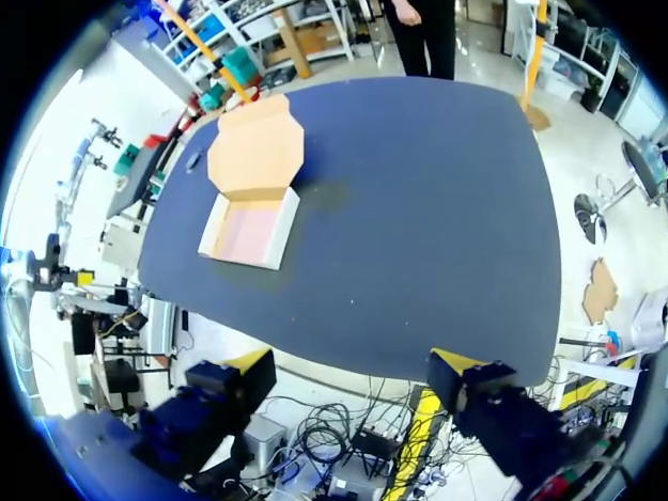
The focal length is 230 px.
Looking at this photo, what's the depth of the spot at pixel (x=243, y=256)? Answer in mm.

422 millimetres.

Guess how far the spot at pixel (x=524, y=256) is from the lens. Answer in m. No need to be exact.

0.26 metres.

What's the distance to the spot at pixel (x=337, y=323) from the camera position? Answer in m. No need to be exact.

0.32 metres.

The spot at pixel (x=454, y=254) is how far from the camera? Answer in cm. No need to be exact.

30 centimetres.

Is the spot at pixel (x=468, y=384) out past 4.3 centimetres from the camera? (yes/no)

Yes.

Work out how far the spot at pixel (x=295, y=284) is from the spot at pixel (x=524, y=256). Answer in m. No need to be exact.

0.38 metres.

